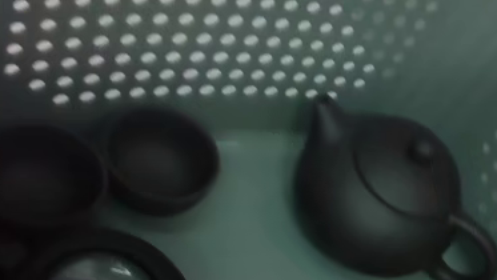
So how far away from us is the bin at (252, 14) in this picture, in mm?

approximately 320 millimeters

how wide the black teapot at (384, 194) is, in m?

approximately 0.085 meters

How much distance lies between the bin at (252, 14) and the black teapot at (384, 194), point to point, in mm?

approximately 92 millimeters

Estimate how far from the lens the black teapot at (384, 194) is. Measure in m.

approximately 0.346 meters

